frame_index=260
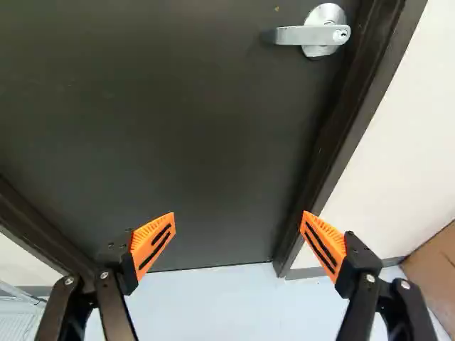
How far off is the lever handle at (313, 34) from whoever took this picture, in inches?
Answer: 10.5 in.
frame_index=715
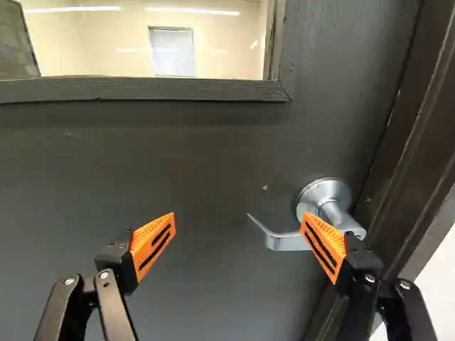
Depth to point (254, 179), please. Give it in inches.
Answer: 9.1 in.
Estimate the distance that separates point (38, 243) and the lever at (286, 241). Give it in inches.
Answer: 13.5 in.
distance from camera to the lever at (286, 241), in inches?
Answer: 7.7 in.
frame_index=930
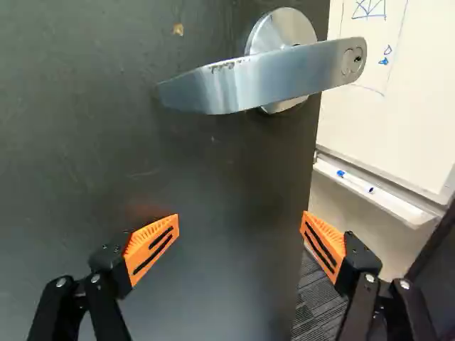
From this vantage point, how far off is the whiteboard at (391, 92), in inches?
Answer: 16.7 in.
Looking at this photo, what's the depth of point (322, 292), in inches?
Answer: 34.6 in.
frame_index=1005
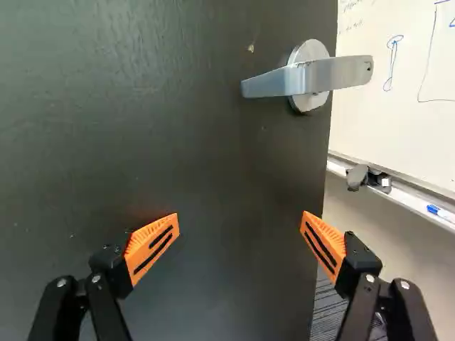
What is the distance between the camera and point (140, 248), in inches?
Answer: 5.0 in.
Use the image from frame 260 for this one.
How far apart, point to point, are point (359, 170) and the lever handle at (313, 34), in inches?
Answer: 14.3 in.
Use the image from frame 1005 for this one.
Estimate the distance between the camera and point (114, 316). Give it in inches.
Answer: 3.2 in.
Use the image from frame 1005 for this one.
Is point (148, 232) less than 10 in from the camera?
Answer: Yes.
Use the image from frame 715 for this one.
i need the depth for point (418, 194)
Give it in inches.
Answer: 7.6 in.
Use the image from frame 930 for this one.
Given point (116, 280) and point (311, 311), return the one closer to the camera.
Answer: Point (116, 280).
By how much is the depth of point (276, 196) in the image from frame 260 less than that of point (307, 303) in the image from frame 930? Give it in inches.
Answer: 9.6 in.
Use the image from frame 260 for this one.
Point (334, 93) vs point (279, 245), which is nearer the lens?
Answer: Point (334, 93).
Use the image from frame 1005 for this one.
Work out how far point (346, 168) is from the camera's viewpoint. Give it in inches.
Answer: 28.3 in.
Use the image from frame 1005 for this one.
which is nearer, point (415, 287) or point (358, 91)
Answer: Point (415, 287).
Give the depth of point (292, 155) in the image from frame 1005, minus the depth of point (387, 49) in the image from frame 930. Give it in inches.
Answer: -6.4 in.
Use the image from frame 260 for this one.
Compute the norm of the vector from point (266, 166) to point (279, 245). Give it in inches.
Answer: 18.8 in.
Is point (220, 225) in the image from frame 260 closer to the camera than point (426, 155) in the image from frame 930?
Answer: No.
